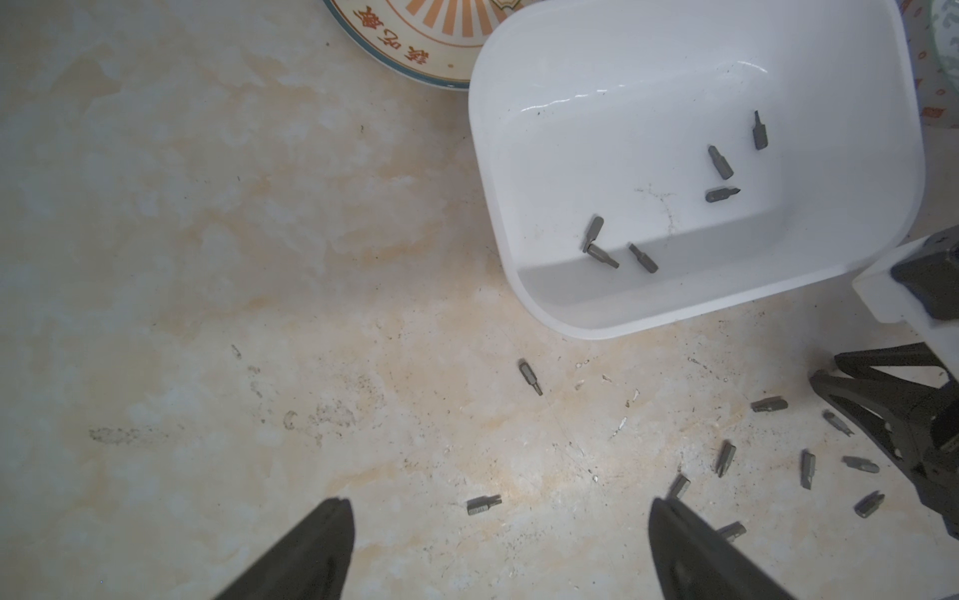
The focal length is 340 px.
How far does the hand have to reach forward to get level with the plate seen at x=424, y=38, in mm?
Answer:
212
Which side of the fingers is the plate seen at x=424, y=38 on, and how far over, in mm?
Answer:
41 left
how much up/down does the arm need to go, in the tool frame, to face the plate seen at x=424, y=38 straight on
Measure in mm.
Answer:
139 up
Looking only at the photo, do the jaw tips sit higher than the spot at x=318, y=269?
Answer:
no
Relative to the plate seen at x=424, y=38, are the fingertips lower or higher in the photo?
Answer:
lower
